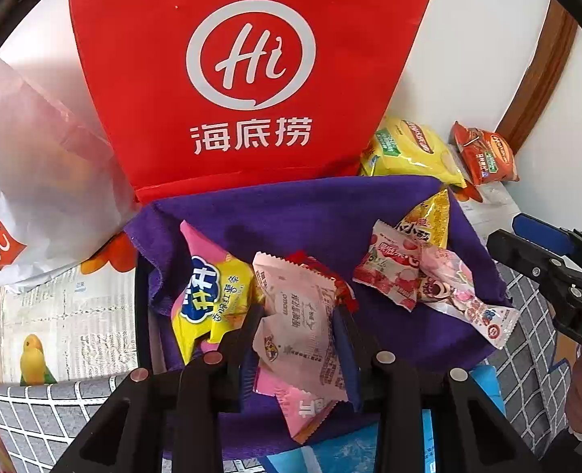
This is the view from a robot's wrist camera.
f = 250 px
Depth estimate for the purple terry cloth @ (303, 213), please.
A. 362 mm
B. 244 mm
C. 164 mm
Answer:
B
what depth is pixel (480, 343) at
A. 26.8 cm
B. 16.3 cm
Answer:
B
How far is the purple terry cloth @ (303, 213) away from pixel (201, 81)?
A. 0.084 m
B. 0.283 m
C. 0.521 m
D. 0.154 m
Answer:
D
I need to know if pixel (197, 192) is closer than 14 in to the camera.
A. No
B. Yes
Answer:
B
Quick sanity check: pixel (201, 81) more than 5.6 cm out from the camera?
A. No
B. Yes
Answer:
B
